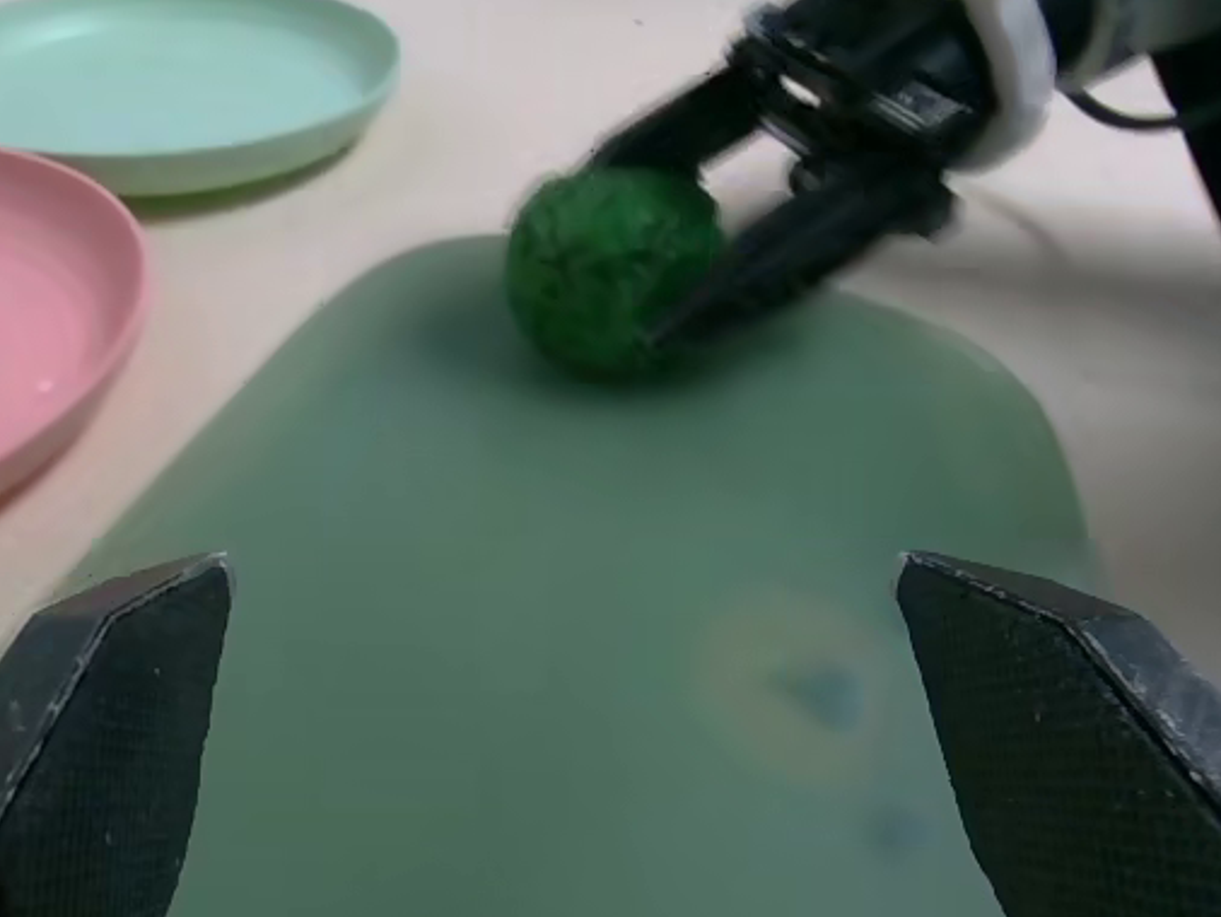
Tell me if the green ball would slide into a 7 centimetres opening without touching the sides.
Yep.
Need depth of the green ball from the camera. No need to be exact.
23 centimetres.
